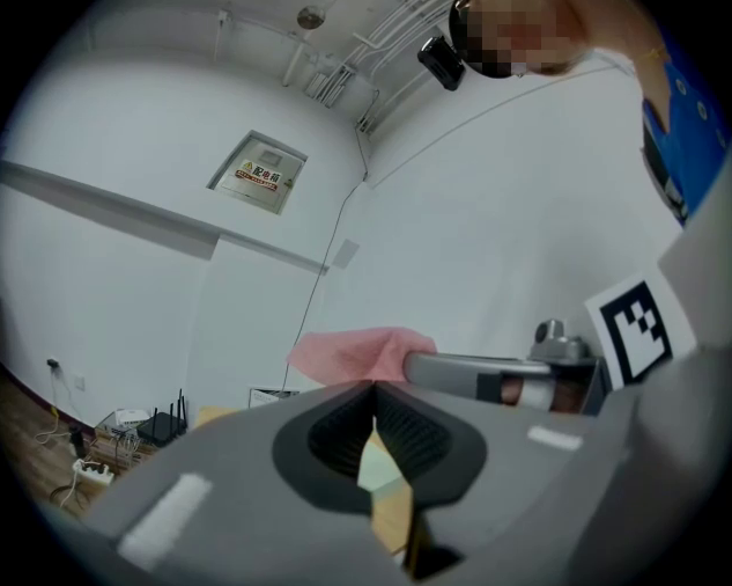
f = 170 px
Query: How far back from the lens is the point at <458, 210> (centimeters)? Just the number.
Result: 57.3
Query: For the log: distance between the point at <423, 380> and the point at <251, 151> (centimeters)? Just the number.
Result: 150.6
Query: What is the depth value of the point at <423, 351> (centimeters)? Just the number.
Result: 13.6
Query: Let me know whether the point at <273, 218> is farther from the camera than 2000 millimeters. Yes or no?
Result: No.
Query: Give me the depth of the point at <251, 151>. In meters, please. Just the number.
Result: 0.866
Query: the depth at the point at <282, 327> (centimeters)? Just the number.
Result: 94.2
